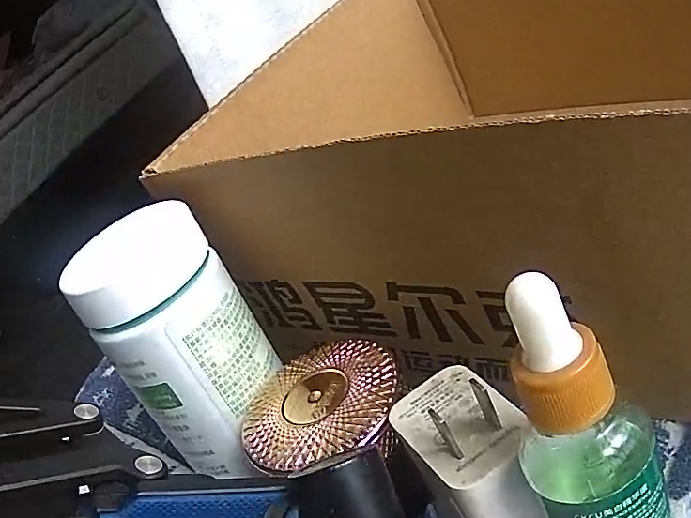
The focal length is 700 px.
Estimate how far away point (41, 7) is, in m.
2.304
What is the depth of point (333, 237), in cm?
21.8
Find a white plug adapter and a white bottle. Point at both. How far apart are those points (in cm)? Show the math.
White plug adapter: at (464, 450), depth ~ 17.4 cm
White bottle: at (173, 328), depth ~ 21.4 cm
Difference across the image ~ 9.0 cm
Depth difference = 21.4 - 17.4 = 4.0 cm
Total distance = sqrt(difference across the image**2 + depth difference**2) = sqrt(9.0**2 + 4.0**2) = 9.8 cm
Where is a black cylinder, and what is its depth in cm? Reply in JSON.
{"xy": [365, 516], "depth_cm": 13.1}
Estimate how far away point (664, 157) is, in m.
0.134
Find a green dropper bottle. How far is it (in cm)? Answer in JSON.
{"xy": [595, 441], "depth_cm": 14.4}
